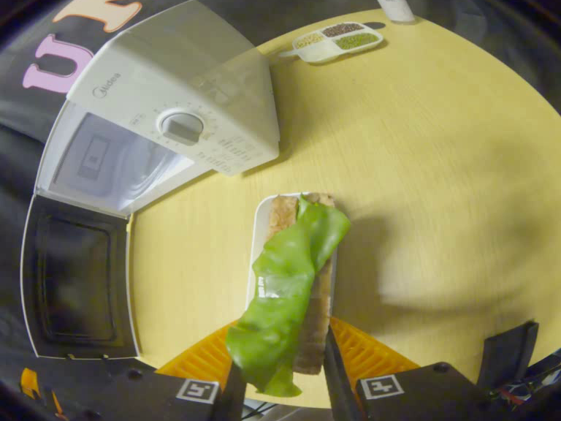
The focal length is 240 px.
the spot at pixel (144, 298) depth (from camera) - 38.4cm
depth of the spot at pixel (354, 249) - 21.8cm
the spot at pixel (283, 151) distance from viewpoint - 30.1cm
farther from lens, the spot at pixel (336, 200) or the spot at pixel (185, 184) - The spot at pixel (185, 184)
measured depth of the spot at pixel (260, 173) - 31.0cm
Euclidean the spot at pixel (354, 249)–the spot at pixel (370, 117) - 17.9cm
